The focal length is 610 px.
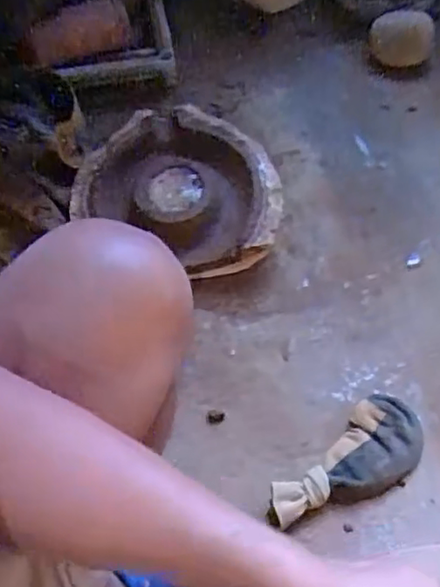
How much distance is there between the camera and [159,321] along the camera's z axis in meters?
0.40

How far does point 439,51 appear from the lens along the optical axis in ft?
3.52

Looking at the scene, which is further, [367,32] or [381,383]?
[367,32]

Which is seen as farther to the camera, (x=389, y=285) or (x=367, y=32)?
(x=367, y=32)

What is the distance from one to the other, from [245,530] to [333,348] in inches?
20.20

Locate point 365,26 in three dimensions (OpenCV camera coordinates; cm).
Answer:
(25.0, -45.3, 106.7)

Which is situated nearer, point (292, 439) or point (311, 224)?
point (292, 439)

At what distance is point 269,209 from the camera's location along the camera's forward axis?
862 mm

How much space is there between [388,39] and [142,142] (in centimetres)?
48.0

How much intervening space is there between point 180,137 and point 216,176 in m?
0.09

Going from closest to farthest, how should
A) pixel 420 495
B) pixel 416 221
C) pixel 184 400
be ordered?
pixel 420 495
pixel 184 400
pixel 416 221

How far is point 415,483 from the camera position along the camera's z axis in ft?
2.47

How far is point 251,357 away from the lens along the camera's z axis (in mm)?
856

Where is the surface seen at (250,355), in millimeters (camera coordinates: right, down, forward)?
(45, 89, 856)

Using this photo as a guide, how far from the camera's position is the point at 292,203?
982mm

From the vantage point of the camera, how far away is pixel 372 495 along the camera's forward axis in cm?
74.8

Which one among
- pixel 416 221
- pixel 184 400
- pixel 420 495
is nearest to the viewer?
pixel 420 495

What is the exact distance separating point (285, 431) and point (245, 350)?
12.9 centimetres

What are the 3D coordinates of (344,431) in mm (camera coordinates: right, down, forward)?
(166, 184, 791)

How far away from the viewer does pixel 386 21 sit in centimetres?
106.4

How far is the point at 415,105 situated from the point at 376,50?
0.404ft

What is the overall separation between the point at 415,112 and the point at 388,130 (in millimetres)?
56

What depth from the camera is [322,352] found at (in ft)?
2.79
